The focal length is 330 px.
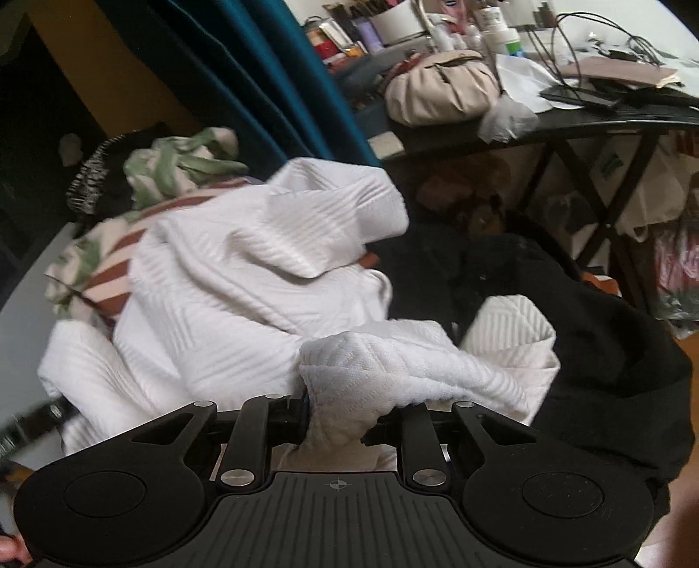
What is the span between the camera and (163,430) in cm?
7.4

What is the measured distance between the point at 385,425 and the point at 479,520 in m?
0.048

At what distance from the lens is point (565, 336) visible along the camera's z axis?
0.601 feet

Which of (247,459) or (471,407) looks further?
(471,407)

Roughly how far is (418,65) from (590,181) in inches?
15.63

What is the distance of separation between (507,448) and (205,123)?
1.621ft

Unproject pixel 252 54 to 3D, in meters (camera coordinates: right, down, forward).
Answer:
(-0.104, -0.313, 0.309)

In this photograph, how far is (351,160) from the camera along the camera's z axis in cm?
46.4

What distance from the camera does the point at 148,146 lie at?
15.29 inches

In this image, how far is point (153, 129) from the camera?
0.394m

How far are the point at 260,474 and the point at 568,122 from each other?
0.550 m

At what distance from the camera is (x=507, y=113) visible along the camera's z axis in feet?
1.185

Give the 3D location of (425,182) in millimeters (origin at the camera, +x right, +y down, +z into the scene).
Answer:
(246, -333, 826)

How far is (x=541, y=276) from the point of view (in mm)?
209

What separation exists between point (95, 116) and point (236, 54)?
407mm

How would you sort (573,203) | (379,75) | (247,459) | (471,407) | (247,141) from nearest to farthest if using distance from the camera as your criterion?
(247,459) → (471,407) → (247,141) → (379,75) → (573,203)

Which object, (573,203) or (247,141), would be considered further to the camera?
(573,203)

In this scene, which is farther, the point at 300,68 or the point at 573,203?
the point at 573,203

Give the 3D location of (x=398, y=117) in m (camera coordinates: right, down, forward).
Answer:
(0.111, -0.331, 0.503)

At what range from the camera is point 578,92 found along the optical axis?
36.4 centimetres

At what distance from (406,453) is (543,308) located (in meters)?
0.193

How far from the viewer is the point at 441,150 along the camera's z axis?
445 mm

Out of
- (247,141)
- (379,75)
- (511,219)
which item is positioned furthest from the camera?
(379,75)
